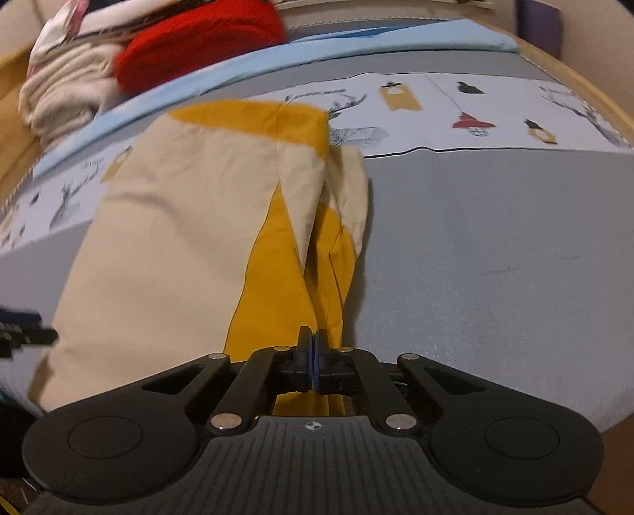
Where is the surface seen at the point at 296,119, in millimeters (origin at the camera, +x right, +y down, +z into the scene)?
(-18, -152, 281)

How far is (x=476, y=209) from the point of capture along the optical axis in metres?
0.292

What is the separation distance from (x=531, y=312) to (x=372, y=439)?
249 mm

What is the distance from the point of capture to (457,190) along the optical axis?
1.023 ft

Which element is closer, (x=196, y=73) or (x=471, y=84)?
(x=471, y=84)

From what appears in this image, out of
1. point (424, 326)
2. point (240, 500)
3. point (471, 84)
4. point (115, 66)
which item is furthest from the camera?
point (115, 66)

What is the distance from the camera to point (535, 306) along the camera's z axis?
0.716 feet

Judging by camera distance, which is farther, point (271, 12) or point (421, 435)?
point (271, 12)

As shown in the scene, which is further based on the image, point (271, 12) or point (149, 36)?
point (271, 12)

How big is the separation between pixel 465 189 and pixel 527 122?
27.2 centimetres

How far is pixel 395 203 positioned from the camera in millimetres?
315

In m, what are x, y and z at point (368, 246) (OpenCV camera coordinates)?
(0.053, -0.020, 0.289)

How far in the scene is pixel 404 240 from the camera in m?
0.286

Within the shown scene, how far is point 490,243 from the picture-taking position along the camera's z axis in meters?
0.265

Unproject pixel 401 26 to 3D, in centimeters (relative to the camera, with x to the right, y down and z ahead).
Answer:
(31.0, -85.3, 76.3)

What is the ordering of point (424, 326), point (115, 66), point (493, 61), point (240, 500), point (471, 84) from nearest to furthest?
point (240, 500), point (424, 326), point (471, 84), point (493, 61), point (115, 66)

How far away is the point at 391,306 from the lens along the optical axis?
0.817ft

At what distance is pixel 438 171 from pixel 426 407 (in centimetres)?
33.6

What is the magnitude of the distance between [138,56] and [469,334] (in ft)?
3.610

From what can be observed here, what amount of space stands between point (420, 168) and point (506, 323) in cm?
21.6

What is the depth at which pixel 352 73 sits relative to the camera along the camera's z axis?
571 millimetres

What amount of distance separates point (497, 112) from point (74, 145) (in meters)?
1.231

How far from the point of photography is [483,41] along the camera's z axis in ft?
1.986
